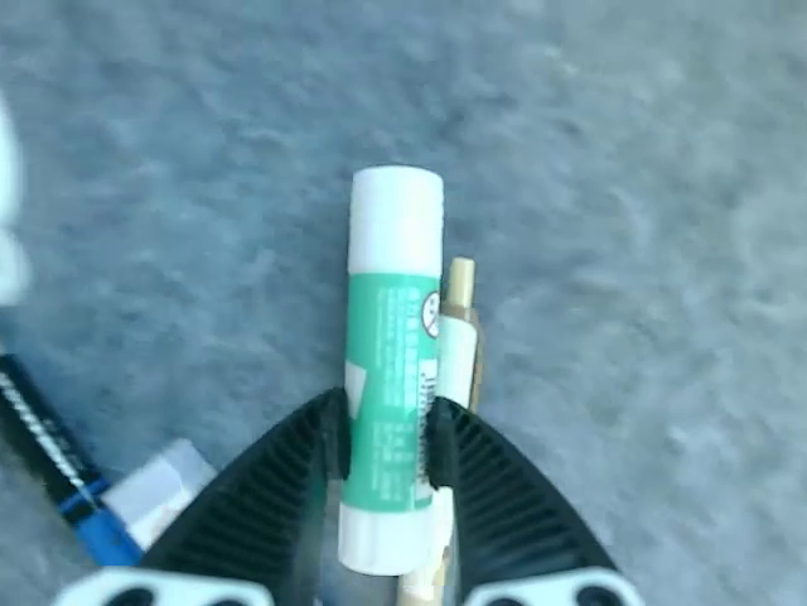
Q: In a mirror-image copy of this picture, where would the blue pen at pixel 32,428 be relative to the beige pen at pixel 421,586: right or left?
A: right
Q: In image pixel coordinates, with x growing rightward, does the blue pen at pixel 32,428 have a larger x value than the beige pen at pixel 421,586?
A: no
